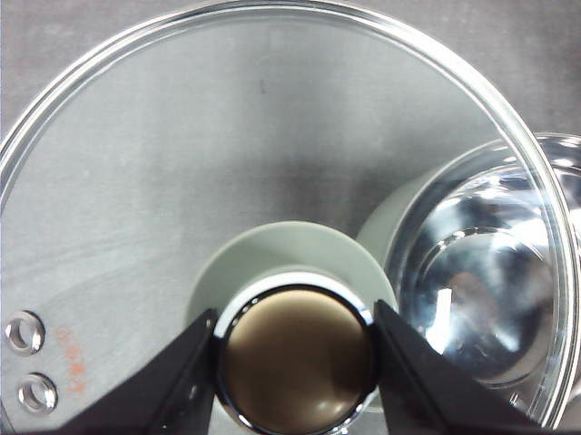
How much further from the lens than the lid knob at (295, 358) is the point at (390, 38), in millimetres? 54 mm.
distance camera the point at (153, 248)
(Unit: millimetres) 395 mm.
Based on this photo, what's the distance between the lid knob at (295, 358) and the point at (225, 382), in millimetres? 18 mm.
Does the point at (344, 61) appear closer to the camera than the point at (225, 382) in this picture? No.
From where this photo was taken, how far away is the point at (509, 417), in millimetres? 70 mm.
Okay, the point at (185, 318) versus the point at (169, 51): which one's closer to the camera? The point at (185, 318).
